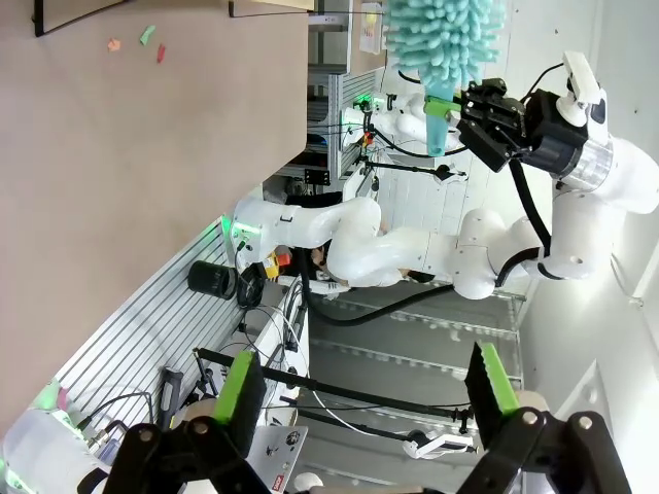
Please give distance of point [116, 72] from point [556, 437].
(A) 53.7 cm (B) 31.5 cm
A
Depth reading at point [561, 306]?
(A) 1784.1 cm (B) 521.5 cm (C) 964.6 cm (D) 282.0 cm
D
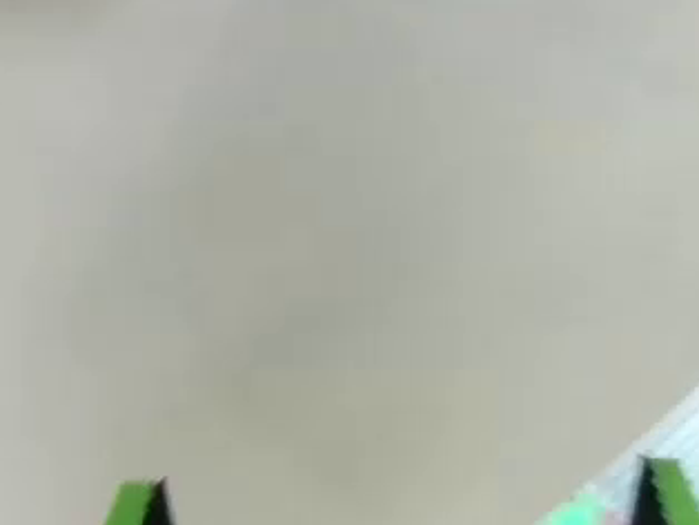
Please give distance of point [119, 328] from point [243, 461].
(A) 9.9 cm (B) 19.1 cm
A
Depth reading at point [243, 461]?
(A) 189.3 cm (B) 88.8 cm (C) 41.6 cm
C
